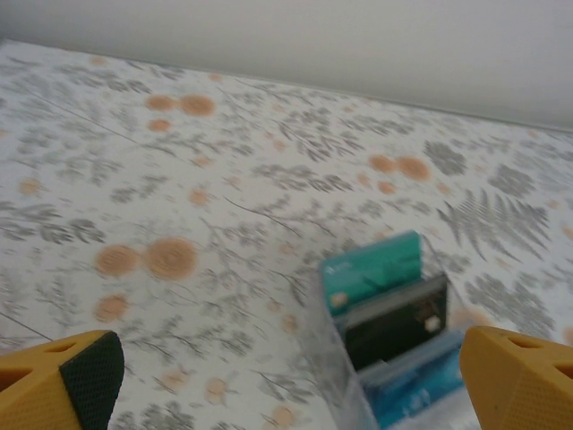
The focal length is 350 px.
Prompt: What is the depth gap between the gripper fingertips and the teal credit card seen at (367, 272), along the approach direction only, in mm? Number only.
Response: 130

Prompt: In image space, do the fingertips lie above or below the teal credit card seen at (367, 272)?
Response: below

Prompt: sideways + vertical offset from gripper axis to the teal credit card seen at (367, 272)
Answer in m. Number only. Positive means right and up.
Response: 0.054, -0.066

